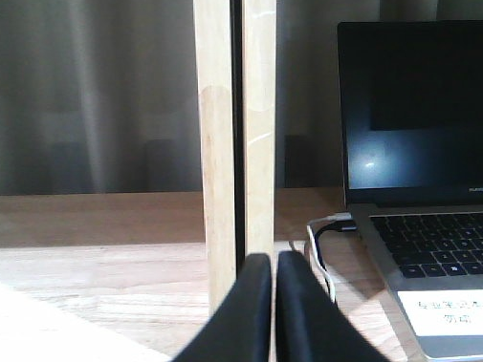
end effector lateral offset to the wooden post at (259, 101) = Left 0.4 centimeters.
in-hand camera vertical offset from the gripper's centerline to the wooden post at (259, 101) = Up 0.9 centimeters.
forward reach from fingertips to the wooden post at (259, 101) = 15.5 centimeters.
